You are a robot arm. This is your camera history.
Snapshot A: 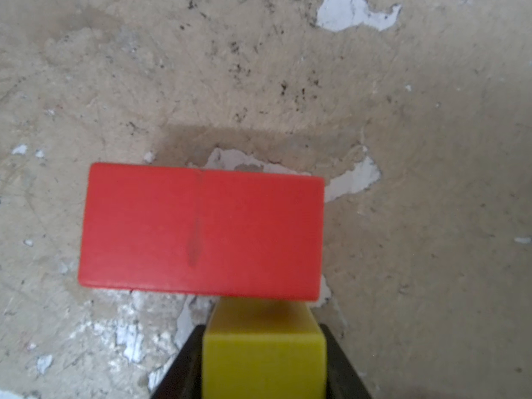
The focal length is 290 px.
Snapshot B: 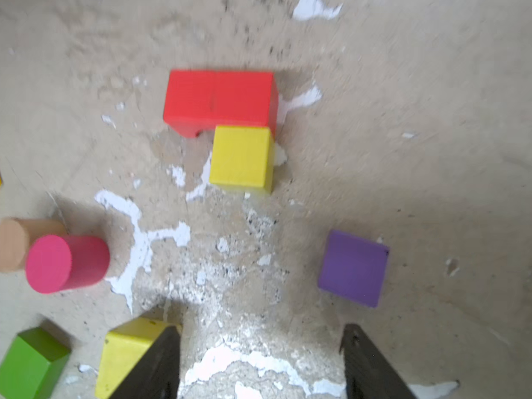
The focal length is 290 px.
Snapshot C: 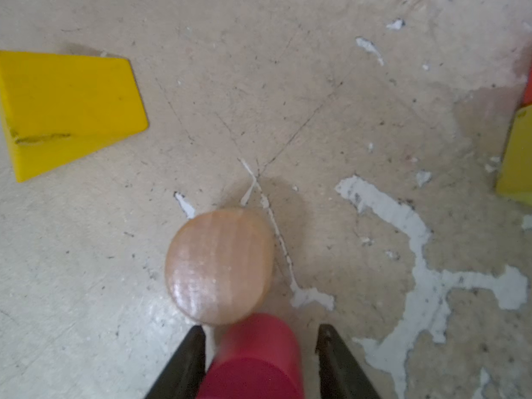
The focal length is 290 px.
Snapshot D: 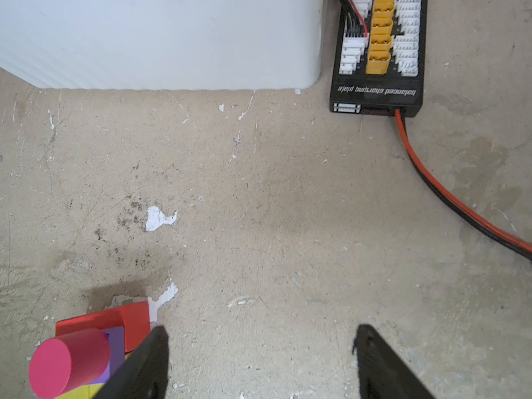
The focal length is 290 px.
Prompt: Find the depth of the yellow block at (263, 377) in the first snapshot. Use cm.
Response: 7.2cm

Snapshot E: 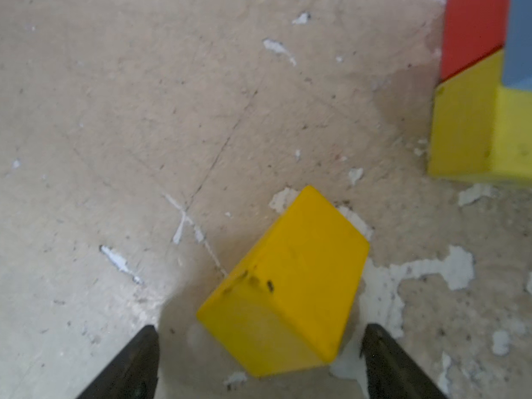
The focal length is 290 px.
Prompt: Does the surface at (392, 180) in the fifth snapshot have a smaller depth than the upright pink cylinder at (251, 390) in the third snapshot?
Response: no

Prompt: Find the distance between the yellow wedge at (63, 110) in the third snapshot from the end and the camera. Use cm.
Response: 9.2cm

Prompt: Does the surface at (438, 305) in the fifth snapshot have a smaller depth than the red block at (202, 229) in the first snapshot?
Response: no

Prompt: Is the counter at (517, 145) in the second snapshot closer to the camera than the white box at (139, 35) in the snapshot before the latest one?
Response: yes

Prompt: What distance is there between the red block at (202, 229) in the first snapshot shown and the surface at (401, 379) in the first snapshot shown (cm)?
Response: 8.6cm

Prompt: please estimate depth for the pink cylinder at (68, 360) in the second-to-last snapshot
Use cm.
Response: 16.6cm

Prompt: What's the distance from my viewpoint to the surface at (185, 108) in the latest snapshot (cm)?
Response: 9.9cm

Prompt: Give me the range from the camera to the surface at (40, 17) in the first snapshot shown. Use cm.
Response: 10.1cm

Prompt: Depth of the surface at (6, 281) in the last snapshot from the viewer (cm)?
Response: 10.2cm

